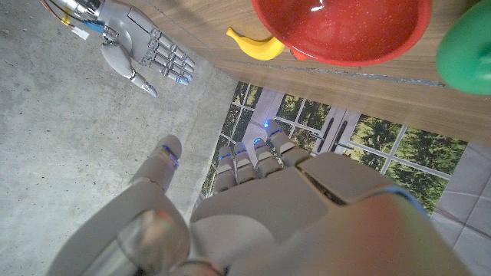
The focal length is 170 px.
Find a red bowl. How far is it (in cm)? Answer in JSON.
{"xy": [341, 31], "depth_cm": 21.5}
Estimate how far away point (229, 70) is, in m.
0.865
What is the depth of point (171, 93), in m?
0.861
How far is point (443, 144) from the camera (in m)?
0.421
